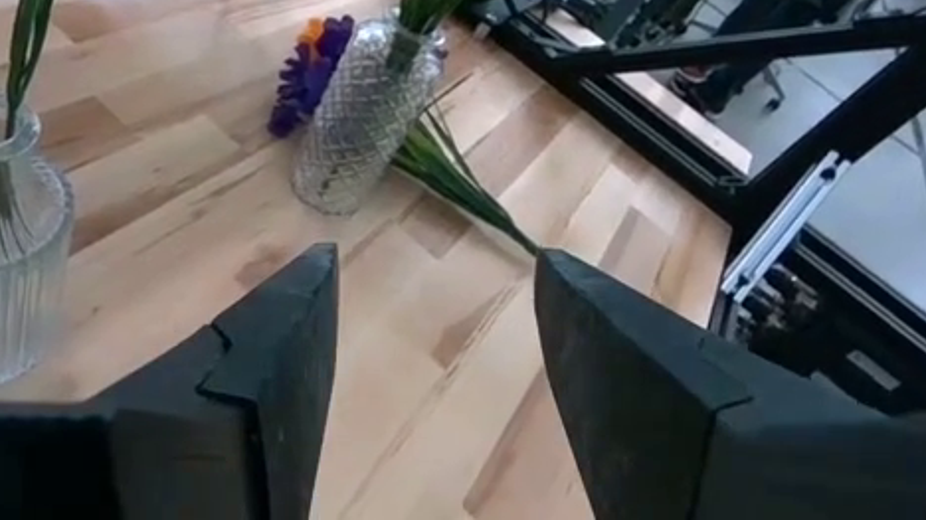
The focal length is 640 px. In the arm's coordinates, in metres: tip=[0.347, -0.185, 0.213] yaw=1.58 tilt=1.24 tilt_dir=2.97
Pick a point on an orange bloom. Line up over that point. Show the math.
Orange bloom: pixel (315, 66)
Spot straight below the gripper: below the image
Offset right in the image ≈ 0.015 m
Offset up in the image ≈ 0.299 m
Image right, in the arm's axes = (cos(yaw), sin(yaw)) = (cos(1.58), sin(1.58)) = (-0.009, 1.000)
Image up, in the arm's axes = (-sin(yaw), cos(yaw)) = (-1.000, -0.009)
Move = offset right × image right + offset up × image up = 0.015 × (-0.009, 1.000) + 0.299 × (-1.000, -0.009) = (-0.299, 0.012) m
Goal = tip + move = (0.347, -0.185) + (-0.299, 0.012) = (0.048, -0.173) m
Distance to move = √((-0.299)² + 0.012²) = 0.299 m
Lined up already (within 0.02 m)? 0.299 ≥ 0.02, so no
